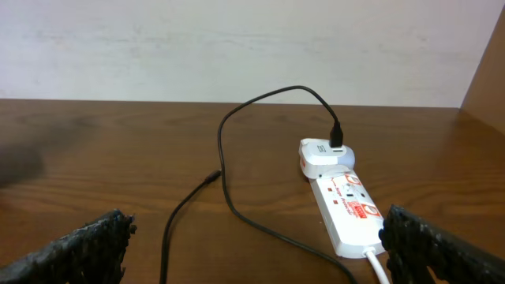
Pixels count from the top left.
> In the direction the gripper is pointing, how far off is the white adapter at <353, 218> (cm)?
Approximately 15.0 cm.
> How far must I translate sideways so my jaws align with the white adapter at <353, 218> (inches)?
Right by 4.4 in.
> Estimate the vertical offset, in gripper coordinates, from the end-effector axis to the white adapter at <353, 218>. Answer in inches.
Down by 4.9 in.
